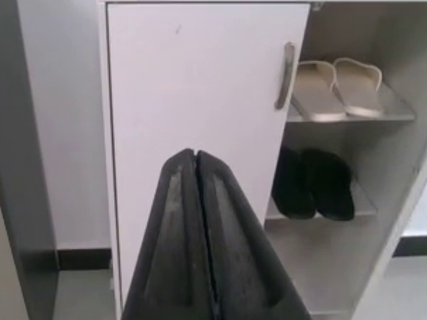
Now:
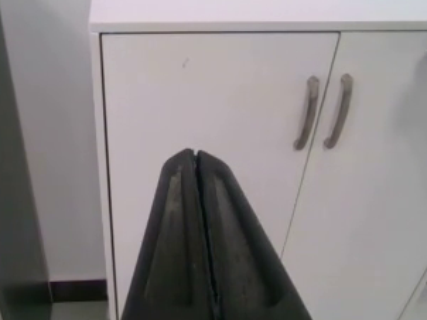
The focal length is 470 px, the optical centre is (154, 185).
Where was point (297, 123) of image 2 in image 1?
[276, 86]
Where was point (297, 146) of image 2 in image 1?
[277, 106]
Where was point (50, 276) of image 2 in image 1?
[57, 245]
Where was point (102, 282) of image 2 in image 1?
[107, 251]
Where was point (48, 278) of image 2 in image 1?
[56, 246]
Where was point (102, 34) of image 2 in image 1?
[108, 3]
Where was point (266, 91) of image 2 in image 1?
[249, 56]
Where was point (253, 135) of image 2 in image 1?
[239, 96]
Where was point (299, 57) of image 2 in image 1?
[276, 25]
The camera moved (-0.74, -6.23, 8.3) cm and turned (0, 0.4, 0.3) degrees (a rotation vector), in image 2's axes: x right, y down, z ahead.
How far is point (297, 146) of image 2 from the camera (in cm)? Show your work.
Match in image 1: (277, 106)
Lens distortion: small
Without the rotation = (277, 106) rotated by (0, -0.4, -0.3) degrees = (273, 106)
Shift in y = 106 − 146 = -40 px
Pixels from centre = 106 − 185 = -79 px
Depth = (focal length × move down − pixels from centre × move ahead) / shift = (470 × (-6.23) − (-79) × 8.3) / (-40) = (-2928.1 − (-655.7)) / (-40) = -2272.4 / (-40) = 56.8 cm
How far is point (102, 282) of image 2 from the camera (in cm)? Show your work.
Match in image 1: (107, 251)
Lens distortion: small
Without the rotation = (107, 251) rotated by (0, -0.4, -0.3) degrees = (104, 251)
Shift in y = 251 − 282 = -31 px
Pixels from centre = 251 − 185 = 66 px
Depth = (focal length × move down − pixels from centre × move ahead) / shift = (470 × (-6.23) − 66 × 8.3) / (-31) = (-2928.1 − 547.8) / (-31) = -3475.9 / (-31) = 112.1 cm
